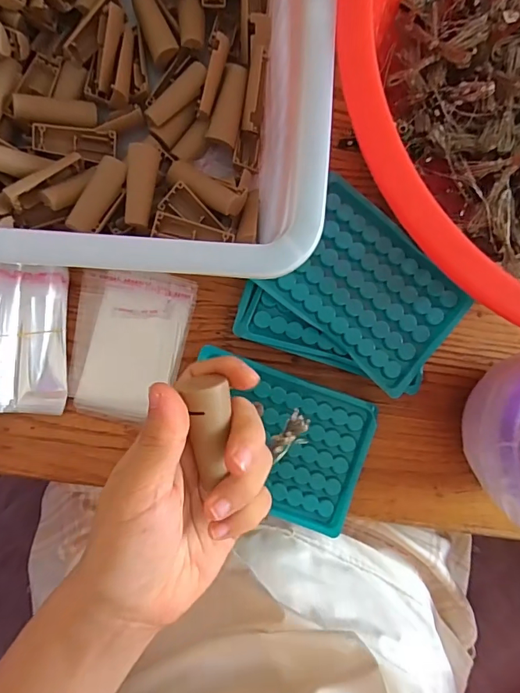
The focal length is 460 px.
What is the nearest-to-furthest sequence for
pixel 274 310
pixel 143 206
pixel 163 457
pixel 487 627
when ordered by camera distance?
pixel 163 457 → pixel 143 206 → pixel 274 310 → pixel 487 627

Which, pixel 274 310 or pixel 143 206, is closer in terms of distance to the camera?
pixel 143 206

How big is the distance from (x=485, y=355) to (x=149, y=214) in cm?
25.6

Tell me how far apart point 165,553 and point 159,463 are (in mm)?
38

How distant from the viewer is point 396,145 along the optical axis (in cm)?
21.9

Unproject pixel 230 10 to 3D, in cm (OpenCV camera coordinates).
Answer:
(-2.0, -23.0, 31.3)

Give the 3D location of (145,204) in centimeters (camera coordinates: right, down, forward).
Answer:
(-7.1, -8.8, 28.3)

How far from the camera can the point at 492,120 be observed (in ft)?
0.98

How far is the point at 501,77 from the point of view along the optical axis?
285mm

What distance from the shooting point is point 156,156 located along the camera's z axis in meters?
0.28

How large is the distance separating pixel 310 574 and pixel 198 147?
310 mm

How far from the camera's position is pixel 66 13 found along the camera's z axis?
0.973 feet

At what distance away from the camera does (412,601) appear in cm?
35.3

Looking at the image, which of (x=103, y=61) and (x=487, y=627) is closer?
(x=103, y=61)

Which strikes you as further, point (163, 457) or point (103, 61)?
point (103, 61)

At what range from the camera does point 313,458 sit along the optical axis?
1.042ft

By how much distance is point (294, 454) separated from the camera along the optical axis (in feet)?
1.04

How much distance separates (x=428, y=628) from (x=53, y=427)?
315mm

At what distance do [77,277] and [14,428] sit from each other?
0.368 feet

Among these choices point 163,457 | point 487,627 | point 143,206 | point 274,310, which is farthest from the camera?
point 487,627

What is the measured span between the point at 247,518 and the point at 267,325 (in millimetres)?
143

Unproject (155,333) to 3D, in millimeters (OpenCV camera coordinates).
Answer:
(-73, -9, 319)

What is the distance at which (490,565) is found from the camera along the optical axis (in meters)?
0.43
